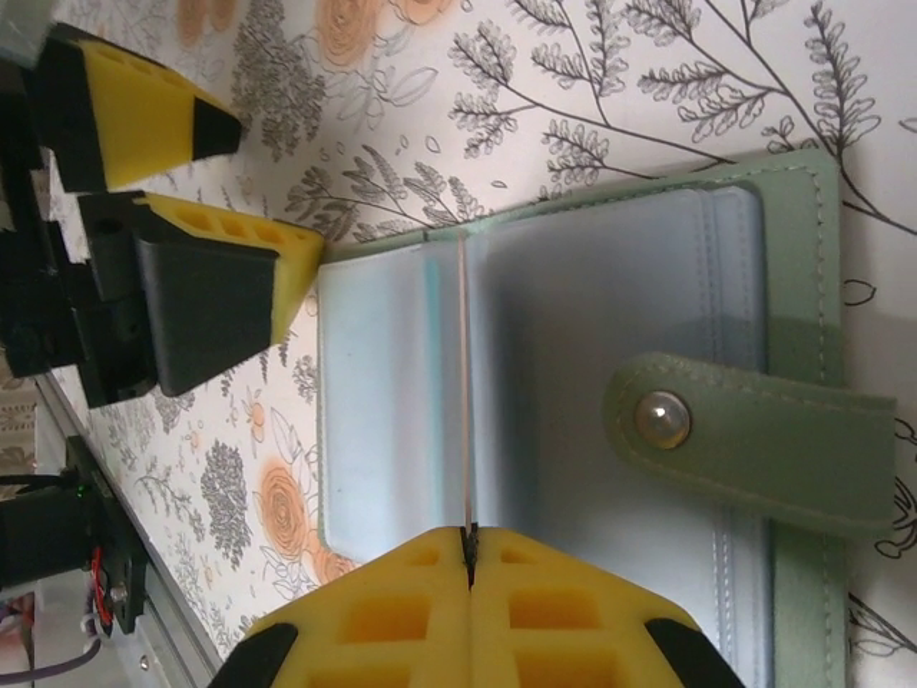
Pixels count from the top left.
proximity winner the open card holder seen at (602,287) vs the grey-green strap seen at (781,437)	grey-green strap
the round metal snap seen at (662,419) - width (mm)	11
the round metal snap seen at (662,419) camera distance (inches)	4.2
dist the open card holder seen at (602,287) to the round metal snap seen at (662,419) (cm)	3.0
